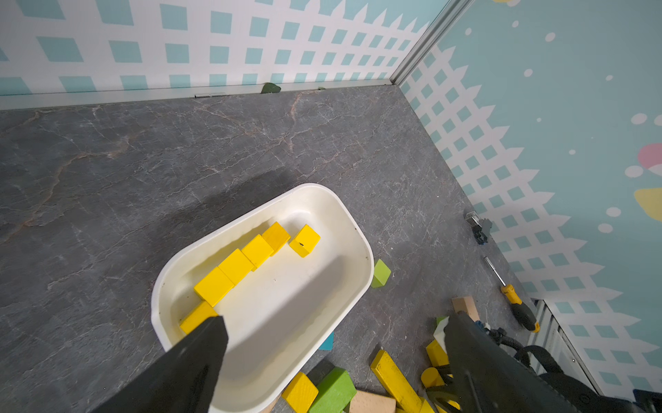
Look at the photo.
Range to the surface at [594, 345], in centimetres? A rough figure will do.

Approximately 58 centimetres

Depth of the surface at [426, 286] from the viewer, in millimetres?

Approximately 450 millimetres

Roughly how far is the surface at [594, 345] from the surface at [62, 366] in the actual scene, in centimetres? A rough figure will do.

Approximately 99 centimetres

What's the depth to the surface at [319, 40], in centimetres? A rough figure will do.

Approximately 47 centimetres

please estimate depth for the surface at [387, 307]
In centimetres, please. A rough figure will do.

Approximately 39 centimetres

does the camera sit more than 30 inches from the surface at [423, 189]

No

